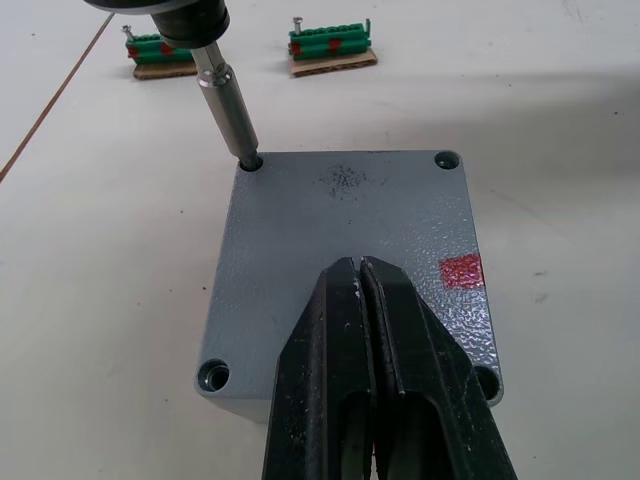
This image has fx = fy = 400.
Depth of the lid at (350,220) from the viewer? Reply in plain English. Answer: Its depth is about 4.4 inches.
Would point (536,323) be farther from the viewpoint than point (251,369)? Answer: yes
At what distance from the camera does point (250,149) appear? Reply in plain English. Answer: 4.7 inches from the camera.
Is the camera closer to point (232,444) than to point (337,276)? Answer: no
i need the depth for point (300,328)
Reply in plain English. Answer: Roughly 3.1 inches from the viewpoint.
